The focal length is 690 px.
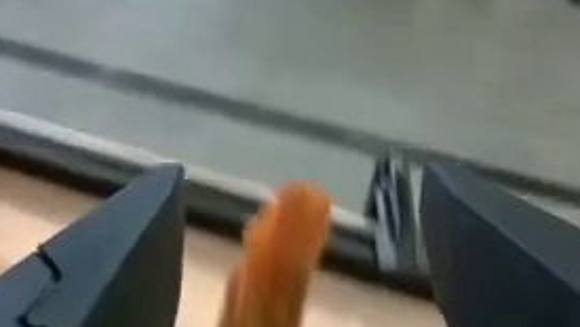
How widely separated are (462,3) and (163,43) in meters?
1.039

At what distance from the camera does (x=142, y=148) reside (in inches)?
64.72

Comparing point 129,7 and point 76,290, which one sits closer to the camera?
point 76,290

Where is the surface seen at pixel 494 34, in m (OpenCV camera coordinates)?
(0.649, -0.413, 2.192)

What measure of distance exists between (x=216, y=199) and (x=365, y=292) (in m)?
0.086

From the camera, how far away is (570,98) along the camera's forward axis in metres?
1.970

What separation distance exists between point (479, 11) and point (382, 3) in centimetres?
32.9

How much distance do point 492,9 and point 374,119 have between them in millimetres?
784

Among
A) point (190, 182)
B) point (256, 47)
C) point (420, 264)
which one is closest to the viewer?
point (420, 264)

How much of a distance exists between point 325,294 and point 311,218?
209mm

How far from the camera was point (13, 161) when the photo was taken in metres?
0.370

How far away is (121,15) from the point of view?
2078 millimetres

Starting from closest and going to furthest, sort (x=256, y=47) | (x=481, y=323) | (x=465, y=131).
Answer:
(x=481, y=323), (x=465, y=131), (x=256, y=47)

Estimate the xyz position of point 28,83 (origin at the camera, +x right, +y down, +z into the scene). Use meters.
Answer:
(-0.697, -0.213, 1.781)

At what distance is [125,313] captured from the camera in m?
0.074

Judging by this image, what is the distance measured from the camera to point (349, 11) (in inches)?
87.14

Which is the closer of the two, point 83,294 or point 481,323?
point 83,294

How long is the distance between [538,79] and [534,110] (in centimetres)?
16.6

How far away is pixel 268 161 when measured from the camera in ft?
5.422

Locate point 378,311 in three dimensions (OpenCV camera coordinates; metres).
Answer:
(0.040, 0.067, 0.331)

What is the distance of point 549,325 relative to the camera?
75 millimetres

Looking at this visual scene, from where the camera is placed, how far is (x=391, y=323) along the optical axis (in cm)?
32.7

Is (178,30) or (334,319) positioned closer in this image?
(334,319)
